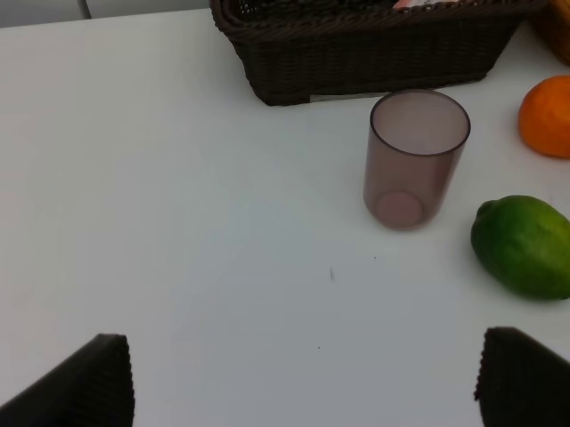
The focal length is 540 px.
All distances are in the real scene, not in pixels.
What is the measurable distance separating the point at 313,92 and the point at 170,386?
0.288 metres

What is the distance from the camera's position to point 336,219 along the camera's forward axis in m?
0.439

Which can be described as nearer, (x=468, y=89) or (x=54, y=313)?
(x=54, y=313)

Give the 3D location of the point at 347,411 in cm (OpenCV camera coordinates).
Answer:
(3.7, 12.6, 35.1)

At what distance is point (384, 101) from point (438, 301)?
149mm

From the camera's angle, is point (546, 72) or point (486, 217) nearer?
point (486, 217)

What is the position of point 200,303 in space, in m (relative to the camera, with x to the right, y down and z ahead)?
(-0.065, 0.064, 0.397)

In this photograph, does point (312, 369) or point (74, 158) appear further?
point (74, 158)

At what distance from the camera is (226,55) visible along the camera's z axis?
55.5cm

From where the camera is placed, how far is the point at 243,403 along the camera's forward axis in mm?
356

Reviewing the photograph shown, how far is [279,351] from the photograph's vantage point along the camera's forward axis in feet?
1.232

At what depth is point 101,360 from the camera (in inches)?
4.13

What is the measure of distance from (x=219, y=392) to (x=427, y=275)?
17.4 cm

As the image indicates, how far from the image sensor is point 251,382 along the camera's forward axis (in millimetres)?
364

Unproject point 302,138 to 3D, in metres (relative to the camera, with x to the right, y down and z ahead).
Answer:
(0.011, -0.071, 0.490)

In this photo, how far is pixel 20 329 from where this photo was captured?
1.272 ft

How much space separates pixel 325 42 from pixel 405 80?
0.323 feet

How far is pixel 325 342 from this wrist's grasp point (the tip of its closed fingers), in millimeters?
262

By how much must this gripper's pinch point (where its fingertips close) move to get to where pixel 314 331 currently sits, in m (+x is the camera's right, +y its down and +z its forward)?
(0.014, 0.051, 0.260)

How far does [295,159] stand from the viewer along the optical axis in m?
0.476

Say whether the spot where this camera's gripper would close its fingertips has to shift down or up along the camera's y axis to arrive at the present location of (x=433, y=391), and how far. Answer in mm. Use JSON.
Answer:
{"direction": "down", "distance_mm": 85}

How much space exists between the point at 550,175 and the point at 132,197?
35.4 centimetres

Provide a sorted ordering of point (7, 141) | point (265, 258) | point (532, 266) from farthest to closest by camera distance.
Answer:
point (7, 141), point (265, 258), point (532, 266)

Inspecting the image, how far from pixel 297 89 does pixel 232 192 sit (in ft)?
0.390

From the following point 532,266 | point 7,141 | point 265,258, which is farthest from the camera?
point 7,141

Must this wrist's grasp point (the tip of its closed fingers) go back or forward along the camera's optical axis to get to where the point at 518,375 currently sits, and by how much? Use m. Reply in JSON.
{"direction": "back", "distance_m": 0.020}

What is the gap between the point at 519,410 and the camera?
104mm
